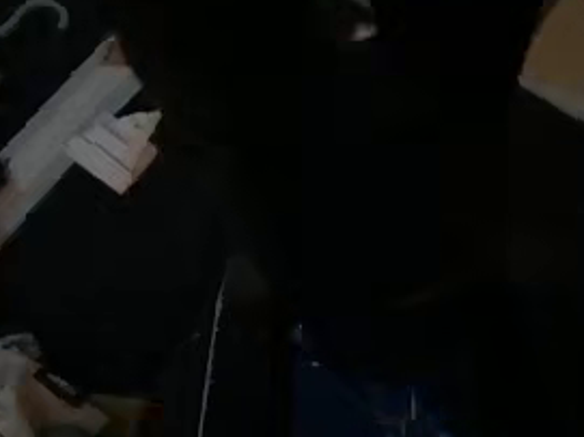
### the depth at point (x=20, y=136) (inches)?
28.0in or so.

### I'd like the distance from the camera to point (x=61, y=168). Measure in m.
Roughly 0.699m.

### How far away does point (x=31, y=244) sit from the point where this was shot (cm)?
Somewhere near 68.0cm.

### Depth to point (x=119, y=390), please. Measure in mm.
Roughly 643mm.

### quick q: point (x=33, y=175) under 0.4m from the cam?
no

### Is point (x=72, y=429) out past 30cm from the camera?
yes

